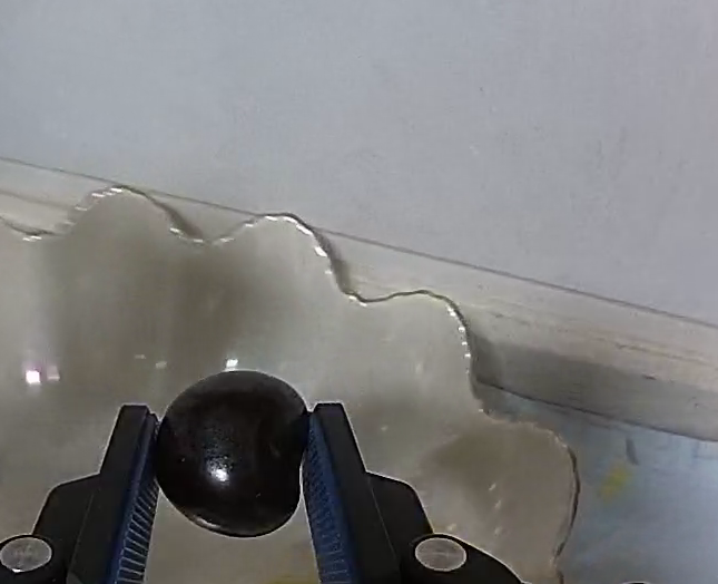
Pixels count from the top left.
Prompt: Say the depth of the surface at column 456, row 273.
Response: 256 mm.

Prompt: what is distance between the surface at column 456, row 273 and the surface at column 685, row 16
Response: 125 mm.

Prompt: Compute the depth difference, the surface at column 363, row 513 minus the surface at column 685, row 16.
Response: -79 mm.

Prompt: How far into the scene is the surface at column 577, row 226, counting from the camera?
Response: 232 mm.

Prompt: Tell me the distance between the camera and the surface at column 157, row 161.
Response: 247 mm.

